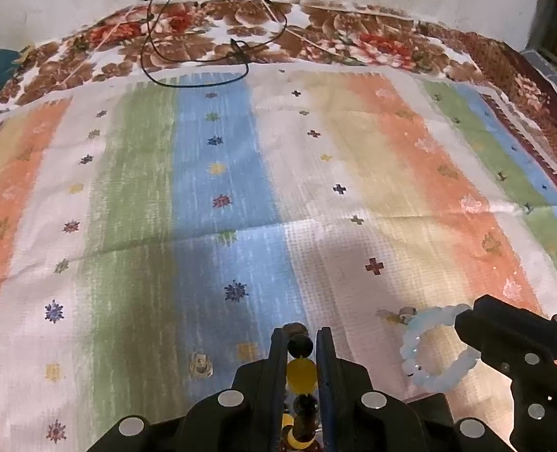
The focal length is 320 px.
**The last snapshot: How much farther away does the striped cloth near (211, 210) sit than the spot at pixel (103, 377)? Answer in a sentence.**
Subtracting the depth of the spot at pixel (103, 377) from that of the striped cloth near (211, 210) gives 128 mm.

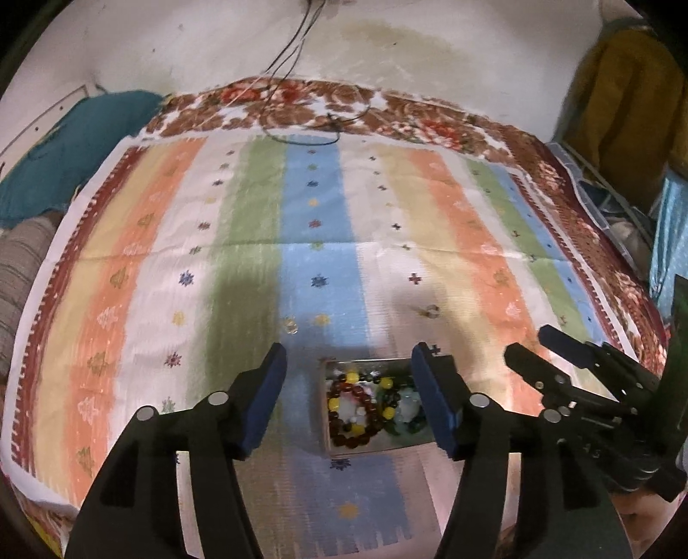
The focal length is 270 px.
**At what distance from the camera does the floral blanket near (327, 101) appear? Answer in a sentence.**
The floral blanket near (327, 101) lies at roughly 724 mm from the camera.

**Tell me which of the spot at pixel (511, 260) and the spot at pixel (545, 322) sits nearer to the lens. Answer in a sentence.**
Looking at the spot at pixel (511, 260) and the spot at pixel (545, 322), the camera sits closer to the spot at pixel (545, 322).

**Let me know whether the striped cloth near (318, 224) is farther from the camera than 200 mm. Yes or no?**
Yes.

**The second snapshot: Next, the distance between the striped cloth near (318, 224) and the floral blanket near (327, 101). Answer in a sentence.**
The real-world distance between the striped cloth near (318, 224) and the floral blanket near (327, 101) is approximately 584 mm.

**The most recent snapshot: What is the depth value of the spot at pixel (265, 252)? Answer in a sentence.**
Along the camera's viewing axis, the spot at pixel (265, 252) is 378 mm out.

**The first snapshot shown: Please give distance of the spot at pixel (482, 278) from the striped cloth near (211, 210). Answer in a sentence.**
The direct distance between the spot at pixel (482, 278) and the striped cloth near (211, 210) works out to 331 mm.

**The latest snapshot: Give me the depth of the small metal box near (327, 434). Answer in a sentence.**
Along the camera's viewing axis, the small metal box near (327, 434) is 199 mm out.

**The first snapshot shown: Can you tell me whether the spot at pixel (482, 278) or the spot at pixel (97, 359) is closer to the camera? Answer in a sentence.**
Between the spot at pixel (482, 278) and the spot at pixel (97, 359), the one that comes first in depth is the spot at pixel (97, 359).

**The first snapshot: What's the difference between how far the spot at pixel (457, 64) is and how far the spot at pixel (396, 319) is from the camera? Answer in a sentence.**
The depth gap between the spot at pixel (396, 319) and the farther spot at pixel (457, 64) is 440 mm.

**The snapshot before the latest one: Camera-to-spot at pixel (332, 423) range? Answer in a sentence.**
From the lens, the spot at pixel (332, 423) is about 66 mm away.

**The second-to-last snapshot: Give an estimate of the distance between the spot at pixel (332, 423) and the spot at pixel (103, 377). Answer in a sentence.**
The straight-line distance between the spot at pixel (332, 423) and the spot at pixel (103, 377) is 246 mm.

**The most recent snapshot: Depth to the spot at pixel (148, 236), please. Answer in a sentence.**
The camera sees the spot at pixel (148, 236) at a depth of 350 mm.

